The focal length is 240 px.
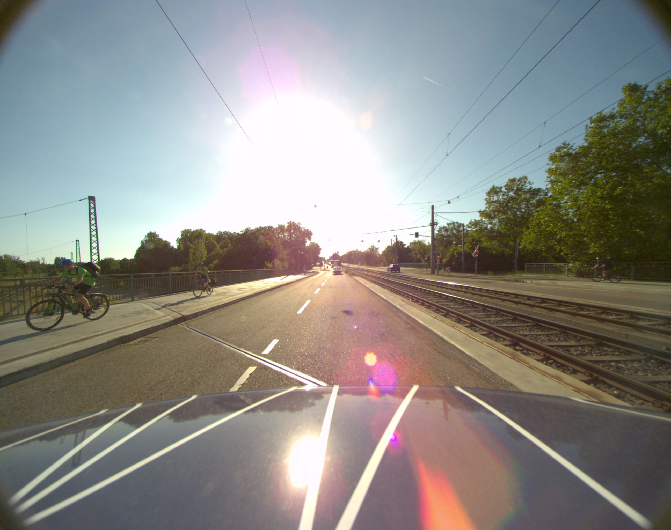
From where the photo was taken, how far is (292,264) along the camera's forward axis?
48987 mm

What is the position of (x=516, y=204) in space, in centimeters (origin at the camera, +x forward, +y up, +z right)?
(3644, 977, 2771)

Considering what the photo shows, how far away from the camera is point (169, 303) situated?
34.5 ft

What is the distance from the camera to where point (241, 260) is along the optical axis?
2027 inches

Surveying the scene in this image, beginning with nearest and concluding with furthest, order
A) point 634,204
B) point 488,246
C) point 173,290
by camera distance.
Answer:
point 173,290
point 634,204
point 488,246

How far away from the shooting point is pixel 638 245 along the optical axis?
15.3 m

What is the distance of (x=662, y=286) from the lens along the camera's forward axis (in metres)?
14.3

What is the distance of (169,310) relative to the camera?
865 centimetres

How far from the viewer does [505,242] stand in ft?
135

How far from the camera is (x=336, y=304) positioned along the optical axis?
34.0 ft

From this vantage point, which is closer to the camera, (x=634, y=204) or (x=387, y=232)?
(x=634, y=204)

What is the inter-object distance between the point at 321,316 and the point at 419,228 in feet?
110

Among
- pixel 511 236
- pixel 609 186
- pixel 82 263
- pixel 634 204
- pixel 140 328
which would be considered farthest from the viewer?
pixel 82 263

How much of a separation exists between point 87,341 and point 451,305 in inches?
437

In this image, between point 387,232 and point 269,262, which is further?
point 269,262

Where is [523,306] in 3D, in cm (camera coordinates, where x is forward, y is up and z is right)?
(941, -153, 745)

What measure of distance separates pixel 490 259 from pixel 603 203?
23.7 metres

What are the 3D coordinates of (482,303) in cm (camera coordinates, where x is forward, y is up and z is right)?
(903, -139, 558)

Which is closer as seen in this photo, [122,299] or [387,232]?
[122,299]

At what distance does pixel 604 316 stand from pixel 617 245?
14.6 metres

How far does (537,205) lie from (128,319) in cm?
4655

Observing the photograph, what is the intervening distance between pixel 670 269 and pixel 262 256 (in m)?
48.1

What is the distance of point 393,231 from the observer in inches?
1562
